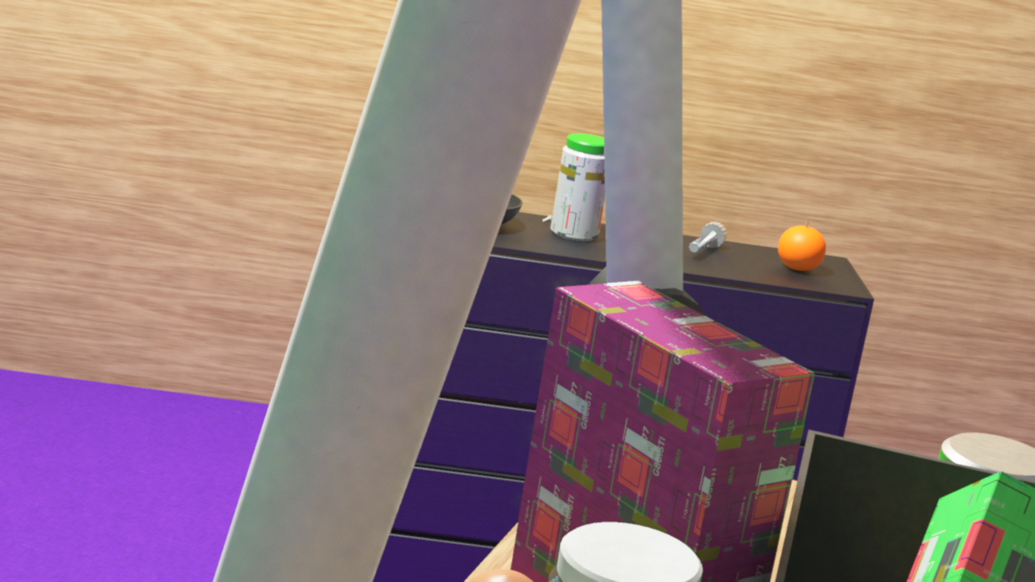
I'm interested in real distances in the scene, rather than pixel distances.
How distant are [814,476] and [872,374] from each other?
224.3cm

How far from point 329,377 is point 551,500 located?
47.6 cm

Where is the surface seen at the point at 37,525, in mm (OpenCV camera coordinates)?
(-752, 367, 2670)

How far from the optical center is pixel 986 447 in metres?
1.11

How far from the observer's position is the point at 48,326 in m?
3.21

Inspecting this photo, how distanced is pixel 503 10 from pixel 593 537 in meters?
0.38

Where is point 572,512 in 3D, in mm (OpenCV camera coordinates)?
(32, 131, 1002)

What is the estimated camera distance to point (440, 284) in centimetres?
54.8

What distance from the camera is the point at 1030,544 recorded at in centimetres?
84.9

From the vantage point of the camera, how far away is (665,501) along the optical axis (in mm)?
934

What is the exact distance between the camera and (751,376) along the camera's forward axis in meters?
0.90

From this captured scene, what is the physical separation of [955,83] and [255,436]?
142.6 cm

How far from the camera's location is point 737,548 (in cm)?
93.4

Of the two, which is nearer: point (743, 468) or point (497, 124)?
point (497, 124)

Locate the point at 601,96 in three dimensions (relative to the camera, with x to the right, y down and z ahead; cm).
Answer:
(15.3, -35.2, 308.7)

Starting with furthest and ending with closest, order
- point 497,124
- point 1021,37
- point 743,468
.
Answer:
point 1021,37 > point 743,468 > point 497,124

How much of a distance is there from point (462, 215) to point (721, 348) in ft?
1.39

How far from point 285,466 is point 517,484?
6.516 ft

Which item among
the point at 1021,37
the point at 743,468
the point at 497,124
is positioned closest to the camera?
the point at 497,124

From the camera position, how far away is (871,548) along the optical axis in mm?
1074

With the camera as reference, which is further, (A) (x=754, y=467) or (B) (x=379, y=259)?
(A) (x=754, y=467)

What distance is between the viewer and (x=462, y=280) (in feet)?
1.82
